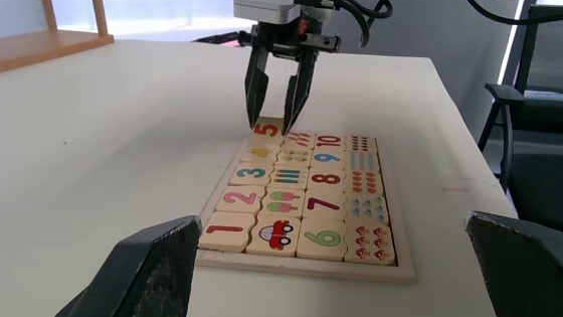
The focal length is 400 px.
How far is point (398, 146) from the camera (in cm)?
36.9
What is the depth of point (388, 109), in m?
0.464
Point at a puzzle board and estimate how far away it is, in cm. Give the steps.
Position in the image: (303, 203)
Opposite edges: (215, 190), (400, 206)
Size in the image = √((400 - 215)² + (206 - 190)²) = 186 px
Physical size ≈ 12.9 cm
Distance from the camera = focal length · physical size / size in the image = 400 · 12.9 / 186 = 27.7 cm
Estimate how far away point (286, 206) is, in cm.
26.2
